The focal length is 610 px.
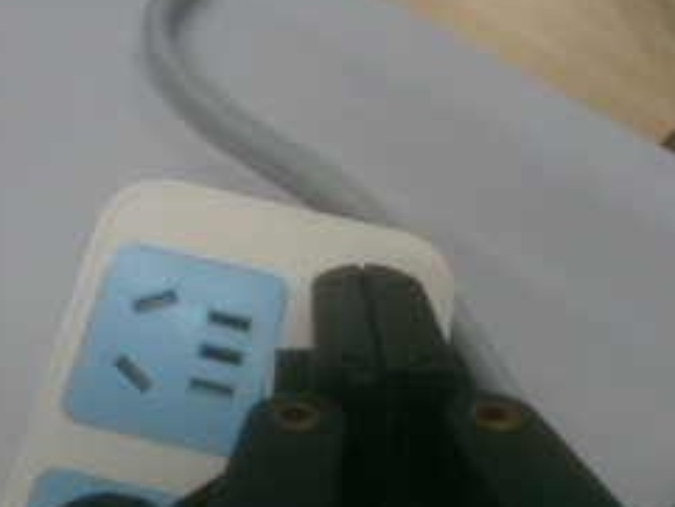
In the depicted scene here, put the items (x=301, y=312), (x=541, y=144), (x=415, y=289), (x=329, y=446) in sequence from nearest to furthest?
(x=329, y=446)
(x=415, y=289)
(x=301, y=312)
(x=541, y=144)

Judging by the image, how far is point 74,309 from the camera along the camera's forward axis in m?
0.11

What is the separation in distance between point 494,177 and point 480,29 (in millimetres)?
71

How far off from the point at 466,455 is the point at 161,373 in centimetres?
6.2

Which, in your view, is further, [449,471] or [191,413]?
[191,413]

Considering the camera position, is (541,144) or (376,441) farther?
(541,144)

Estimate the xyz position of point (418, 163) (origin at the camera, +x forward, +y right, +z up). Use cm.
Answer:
(16.2, 2.1, 2.3)

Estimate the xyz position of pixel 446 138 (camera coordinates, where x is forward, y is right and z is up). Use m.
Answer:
(0.165, 0.029, 0.030)

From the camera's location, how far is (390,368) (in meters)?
0.08

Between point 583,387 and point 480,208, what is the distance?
0.05 meters

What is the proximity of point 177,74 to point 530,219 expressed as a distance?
98 millimetres

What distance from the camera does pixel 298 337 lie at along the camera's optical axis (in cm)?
11.3

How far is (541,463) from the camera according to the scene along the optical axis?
64 millimetres

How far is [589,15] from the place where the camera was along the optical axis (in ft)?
0.70

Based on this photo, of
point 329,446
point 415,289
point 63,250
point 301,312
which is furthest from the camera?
point 63,250

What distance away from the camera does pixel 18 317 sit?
137 mm

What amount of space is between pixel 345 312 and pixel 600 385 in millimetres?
89

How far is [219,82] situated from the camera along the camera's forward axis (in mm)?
163

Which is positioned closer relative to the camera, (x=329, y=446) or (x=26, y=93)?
(x=329, y=446)

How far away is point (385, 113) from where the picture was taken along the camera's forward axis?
0.17 m

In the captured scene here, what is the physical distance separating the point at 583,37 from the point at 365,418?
0.18 m

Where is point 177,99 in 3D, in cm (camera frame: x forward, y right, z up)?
(15.7, -4.1, 4.0)

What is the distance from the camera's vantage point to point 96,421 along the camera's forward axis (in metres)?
0.10
